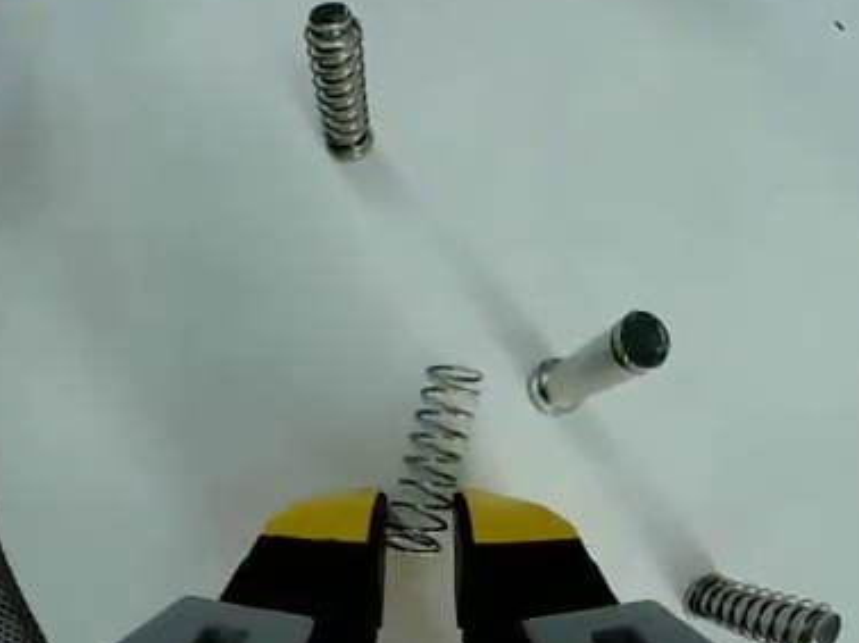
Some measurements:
Scanning upward from the bottom edge of the image, which of the loose spring or the sprung pin at (339, 76) do you hit last?
1: the sprung pin
2: the loose spring
1
To set a sponge in the same half of the image as the bare pin at (601, 360), should the robot put it in the right or left half?
1: left
2: right
2
Suppose the picture is rotated 270 degrees clockwise. Is the bare pin at (601, 360) then in the bottom or top half?
1: top
2: bottom
1
